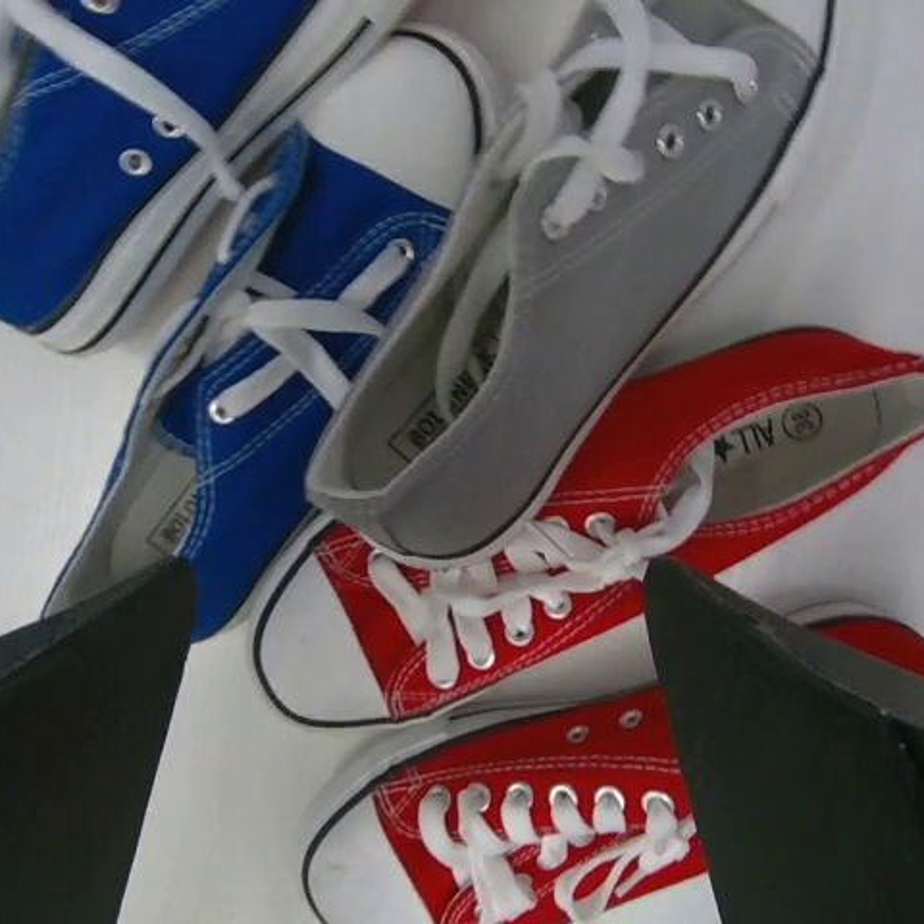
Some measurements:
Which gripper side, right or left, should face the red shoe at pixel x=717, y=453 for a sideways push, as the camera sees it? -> Right.
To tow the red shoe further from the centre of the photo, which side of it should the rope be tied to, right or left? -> Right.
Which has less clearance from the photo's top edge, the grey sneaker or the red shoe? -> The grey sneaker.
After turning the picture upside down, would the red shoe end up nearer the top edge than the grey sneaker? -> Yes.
